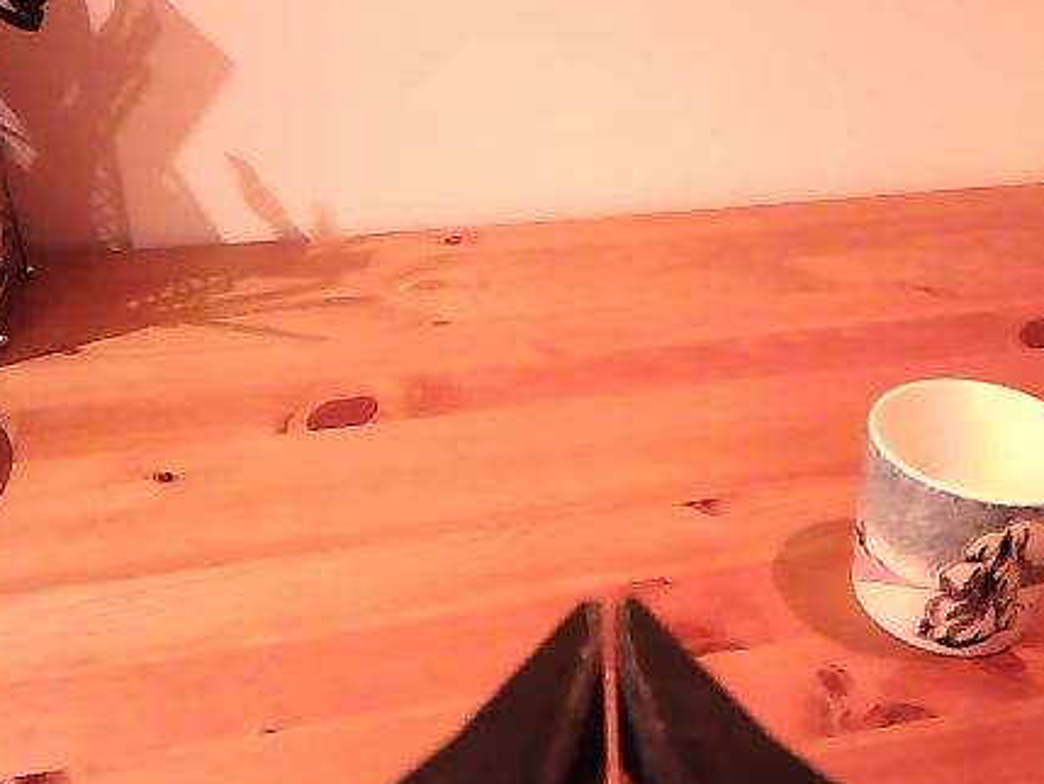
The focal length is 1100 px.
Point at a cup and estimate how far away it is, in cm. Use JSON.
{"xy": [984, 563], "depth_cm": 40.2}
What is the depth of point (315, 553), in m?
0.47
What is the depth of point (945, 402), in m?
0.45
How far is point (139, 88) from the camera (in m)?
0.64
